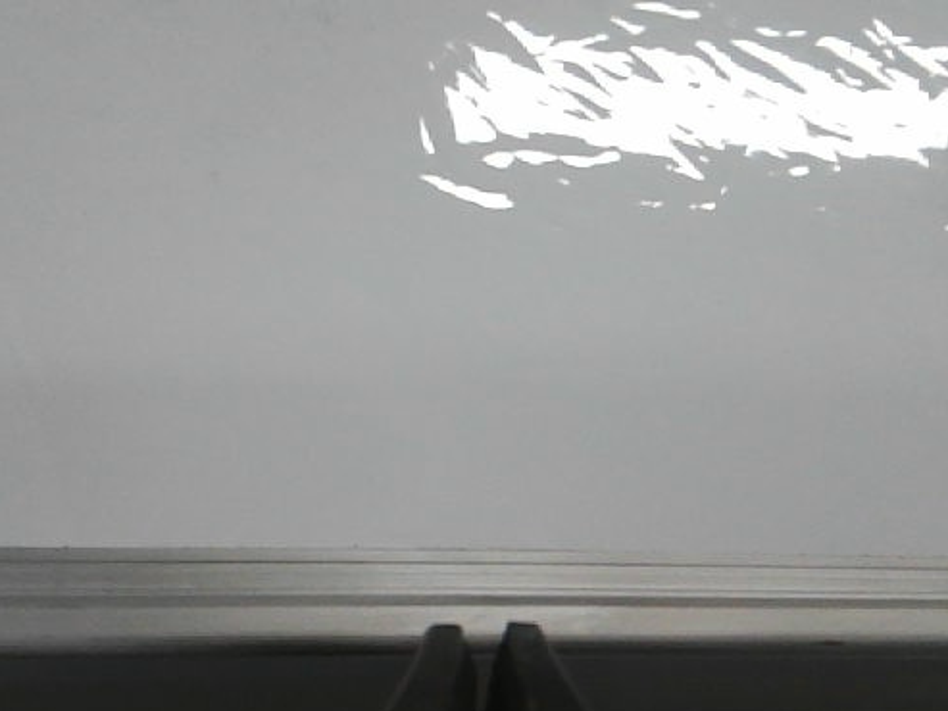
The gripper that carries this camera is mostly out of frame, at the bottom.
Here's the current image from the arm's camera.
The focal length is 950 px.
Q: From the tips of the fingers, how far forward along the approach axis is the rail at pixel [487, 587]? (in m) A rough figure will do.
A: 0.06 m
